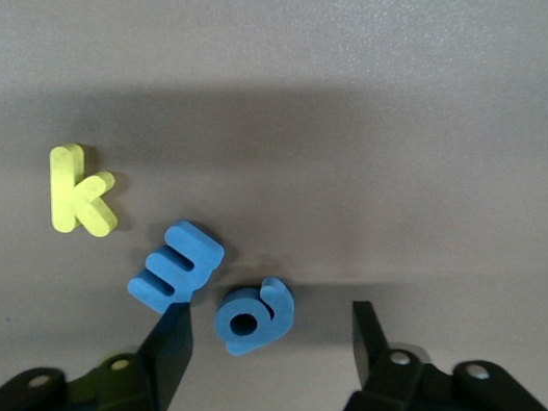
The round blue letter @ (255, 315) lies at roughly 16 centimetres from the camera.
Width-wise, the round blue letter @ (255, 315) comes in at 2 centimetres.
